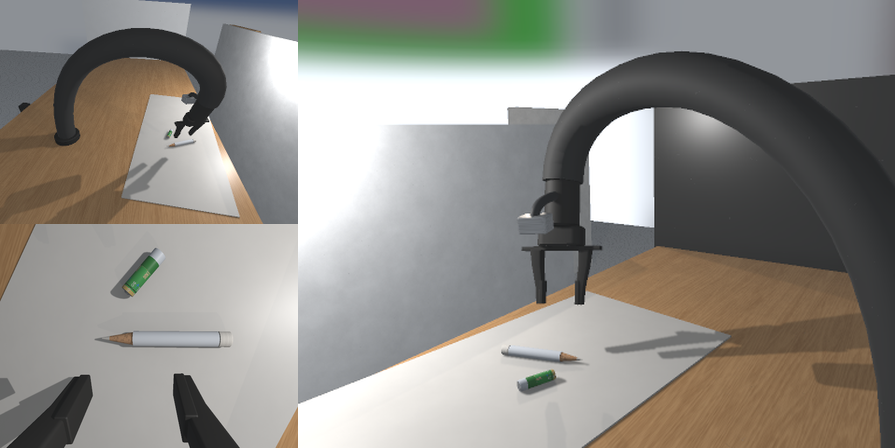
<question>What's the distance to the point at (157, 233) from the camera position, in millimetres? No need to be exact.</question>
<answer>188 mm.</answer>
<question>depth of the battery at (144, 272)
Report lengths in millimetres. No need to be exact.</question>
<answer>175 mm.</answer>
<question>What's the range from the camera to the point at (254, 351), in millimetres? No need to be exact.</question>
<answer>185 mm.</answer>
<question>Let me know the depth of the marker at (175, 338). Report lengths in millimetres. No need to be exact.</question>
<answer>174 mm.</answer>
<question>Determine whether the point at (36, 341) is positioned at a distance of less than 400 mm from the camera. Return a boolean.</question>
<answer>True</answer>
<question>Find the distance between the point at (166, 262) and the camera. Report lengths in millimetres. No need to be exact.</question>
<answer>188 mm.</answer>
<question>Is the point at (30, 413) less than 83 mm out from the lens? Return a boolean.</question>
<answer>False</answer>
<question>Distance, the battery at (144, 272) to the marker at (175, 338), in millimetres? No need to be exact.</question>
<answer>70 mm.</answer>
